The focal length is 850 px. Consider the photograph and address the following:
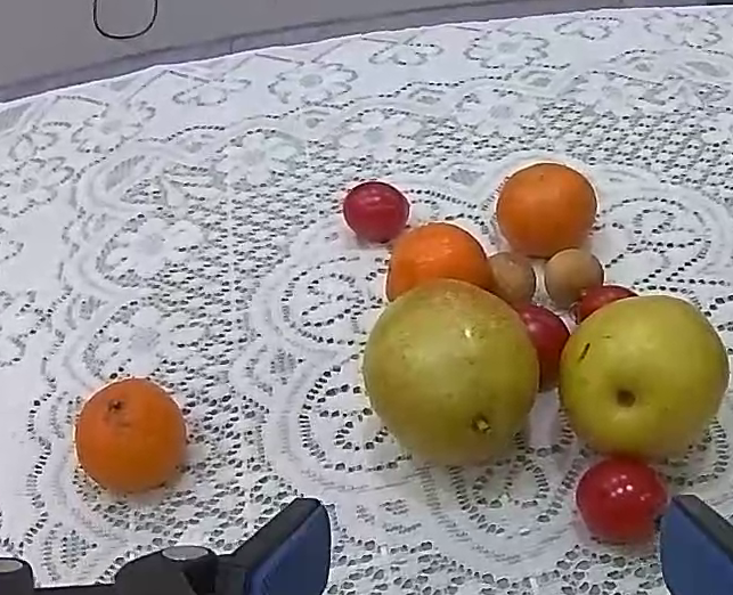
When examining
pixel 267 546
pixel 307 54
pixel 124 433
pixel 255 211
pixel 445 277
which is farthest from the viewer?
pixel 307 54

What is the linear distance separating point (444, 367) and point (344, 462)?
0.222 feet

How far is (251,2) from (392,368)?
1453 millimetres

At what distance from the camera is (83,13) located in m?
1.558

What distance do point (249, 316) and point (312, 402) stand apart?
0.217 ft

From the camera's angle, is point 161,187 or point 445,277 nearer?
point 445,277

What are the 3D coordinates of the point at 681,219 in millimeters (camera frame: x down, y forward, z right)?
(-41, 419, 162)

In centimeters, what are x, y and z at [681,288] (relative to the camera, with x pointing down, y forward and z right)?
(-0.4, 37.7, 14.5)

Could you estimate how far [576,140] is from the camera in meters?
0.485

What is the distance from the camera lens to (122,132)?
55.2 cm

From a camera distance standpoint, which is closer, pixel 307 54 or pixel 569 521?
pixel 569 521

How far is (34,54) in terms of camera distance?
1595 mm

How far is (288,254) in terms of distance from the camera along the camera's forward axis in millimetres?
432

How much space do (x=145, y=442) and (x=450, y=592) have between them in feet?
0.413

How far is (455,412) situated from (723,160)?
0.887 feet

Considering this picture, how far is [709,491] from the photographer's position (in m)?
0.294

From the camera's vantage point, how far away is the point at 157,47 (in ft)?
5.333

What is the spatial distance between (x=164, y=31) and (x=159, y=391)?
1.436 m

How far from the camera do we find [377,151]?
0.497 m

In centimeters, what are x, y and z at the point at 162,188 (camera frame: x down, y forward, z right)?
(-6.4, 49.4, -12.2)

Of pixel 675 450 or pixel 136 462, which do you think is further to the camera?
pixel 136 462

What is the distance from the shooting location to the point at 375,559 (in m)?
0.294

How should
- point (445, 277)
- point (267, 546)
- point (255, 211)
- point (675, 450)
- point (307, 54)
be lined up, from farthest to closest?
point (307, 54)
point (255, 211)
point (445, 277)
point (675, 450)
point (267, 546)
